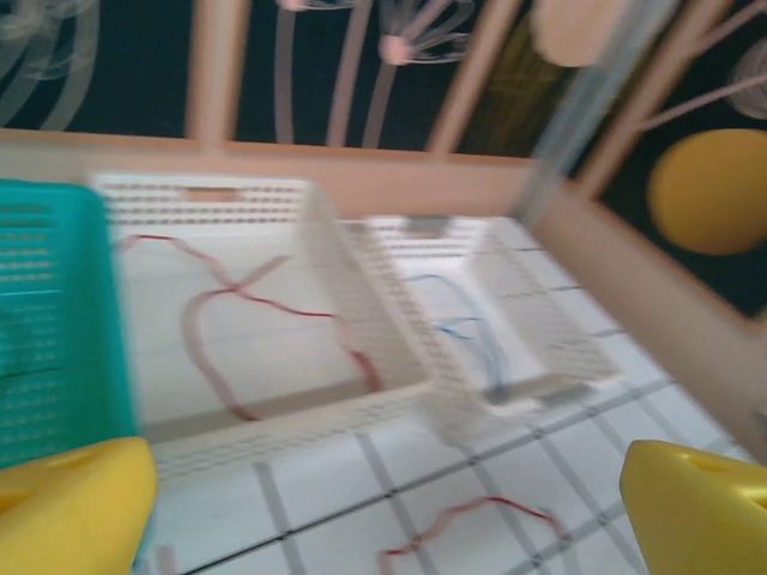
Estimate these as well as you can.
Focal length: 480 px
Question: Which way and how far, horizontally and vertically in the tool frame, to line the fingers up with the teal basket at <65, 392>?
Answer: The gripper should go 26.5 centimeters left and 17.7 centimeters down.

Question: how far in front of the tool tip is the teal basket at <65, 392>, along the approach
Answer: The teal basket at <65, 392> is 24.1 centimeters ahead.

